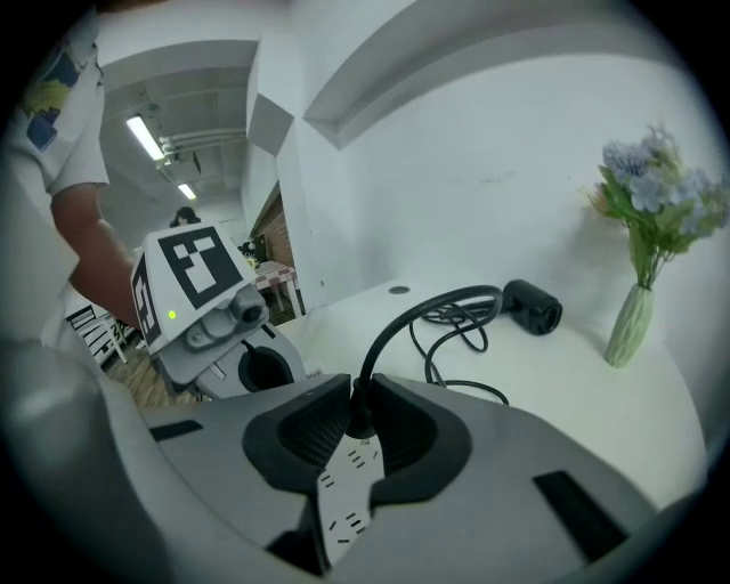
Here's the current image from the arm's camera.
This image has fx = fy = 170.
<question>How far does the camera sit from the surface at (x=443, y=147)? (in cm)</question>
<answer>Close to 36 centimeters.</answer>
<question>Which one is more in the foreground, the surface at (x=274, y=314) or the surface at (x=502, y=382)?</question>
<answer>The surface at (x=502, y=382) sits closer.</answer>
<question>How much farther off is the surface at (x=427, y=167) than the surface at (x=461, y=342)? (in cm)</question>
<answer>Close to 15 centimeters.</answer>
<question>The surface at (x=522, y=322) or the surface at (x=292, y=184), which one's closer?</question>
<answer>Pretty sure it's the surface at (x=522, y=322).</answer>
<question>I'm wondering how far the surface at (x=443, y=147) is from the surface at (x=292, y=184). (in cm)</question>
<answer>~69 centimeters</answer>
